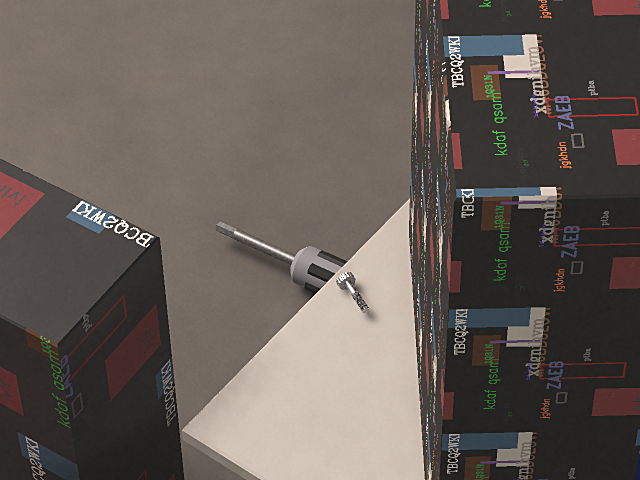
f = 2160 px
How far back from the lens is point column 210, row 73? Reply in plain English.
43.0 in from the camera.
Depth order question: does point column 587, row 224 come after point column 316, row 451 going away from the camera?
No.
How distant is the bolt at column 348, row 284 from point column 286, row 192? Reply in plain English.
The distance is about 8.4 in.
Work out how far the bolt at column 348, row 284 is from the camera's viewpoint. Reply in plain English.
Depth: 32.7 in.
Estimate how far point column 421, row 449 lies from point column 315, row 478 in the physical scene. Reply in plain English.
approx 1.6 in
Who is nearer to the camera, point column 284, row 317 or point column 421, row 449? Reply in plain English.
Closer: point column 421, row 449
